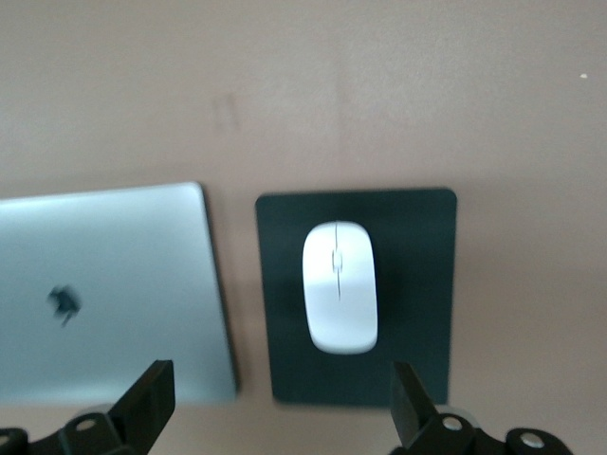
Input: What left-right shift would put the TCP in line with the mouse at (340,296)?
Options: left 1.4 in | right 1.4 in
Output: right 1.4 in
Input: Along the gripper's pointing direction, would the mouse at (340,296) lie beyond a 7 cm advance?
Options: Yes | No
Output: Yes
